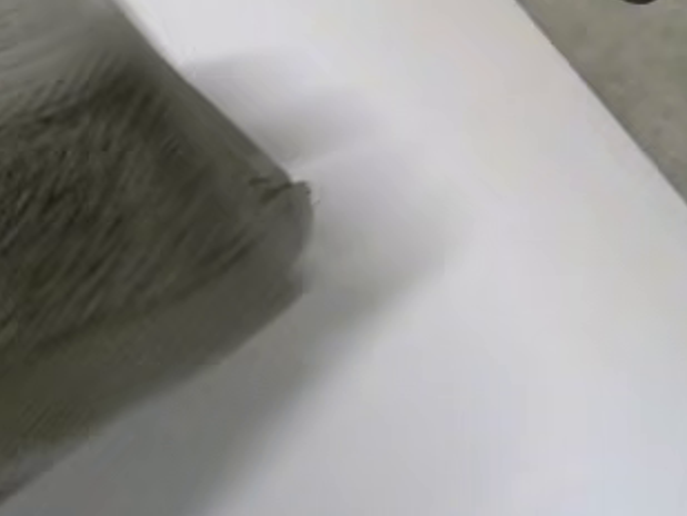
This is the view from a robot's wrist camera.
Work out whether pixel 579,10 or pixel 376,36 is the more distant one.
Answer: pixel 579,10
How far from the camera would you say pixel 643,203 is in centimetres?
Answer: 46.5
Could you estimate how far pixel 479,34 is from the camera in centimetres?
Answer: 45.3
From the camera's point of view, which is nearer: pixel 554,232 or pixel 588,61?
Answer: pixel 554,232
